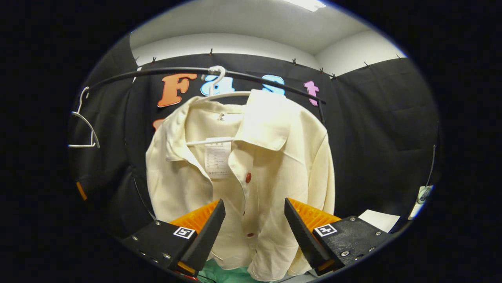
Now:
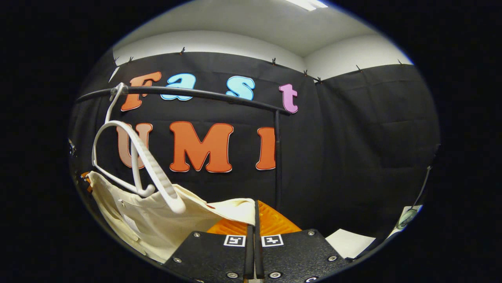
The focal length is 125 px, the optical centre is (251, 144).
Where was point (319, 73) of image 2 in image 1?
[333, 70]
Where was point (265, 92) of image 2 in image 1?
[293, 89]
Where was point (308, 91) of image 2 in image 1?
[326, 87]
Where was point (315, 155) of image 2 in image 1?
[339, 143]
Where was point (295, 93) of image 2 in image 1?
[316, 89]
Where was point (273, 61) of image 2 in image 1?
[293, 61]
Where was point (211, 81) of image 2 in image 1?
[247, 79]
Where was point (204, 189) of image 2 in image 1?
hidden
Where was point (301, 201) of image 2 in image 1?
hidden
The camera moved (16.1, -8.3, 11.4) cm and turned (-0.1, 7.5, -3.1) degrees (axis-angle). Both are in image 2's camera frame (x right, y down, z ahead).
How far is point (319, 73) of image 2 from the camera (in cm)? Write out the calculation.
Same point in image 1: (333, 70)
Lens distortion: too large to triangulate
Depth ≈ 160.8 cm
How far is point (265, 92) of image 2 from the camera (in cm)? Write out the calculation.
Same point in image 1: (293, 89)
Lens distortion: too large to triangulate
Depth ≈ 87.8 cm
